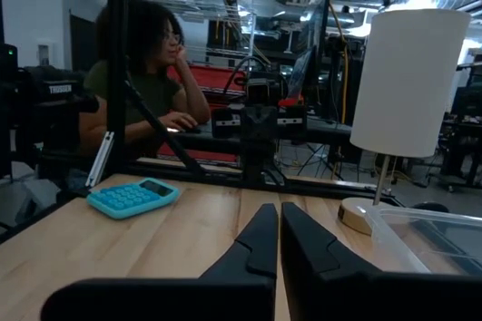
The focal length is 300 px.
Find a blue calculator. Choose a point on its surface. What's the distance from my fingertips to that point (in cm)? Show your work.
Where the fingertips would meet: at (271, 215), depth ≈ 10.9 cm
Blue calculator: at (123, 200), depth ≈ 54.0 cm
Ahead = object depth - fingertip depth = 54.0 - 10.9 = 43.1 cm
Right of the fingertips ≈ -22.9 cm
Down from the fingertips ≈ 4.7 cm
Straight-line distance = sqrt(ahead^2 + right^2 + down^2) = sqrt(43.1^2 + (-22.9)^2 + 4.7^2) = 49.0 cm
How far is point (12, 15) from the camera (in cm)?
328.4
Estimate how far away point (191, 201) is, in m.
0.64
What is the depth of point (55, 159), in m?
0.77
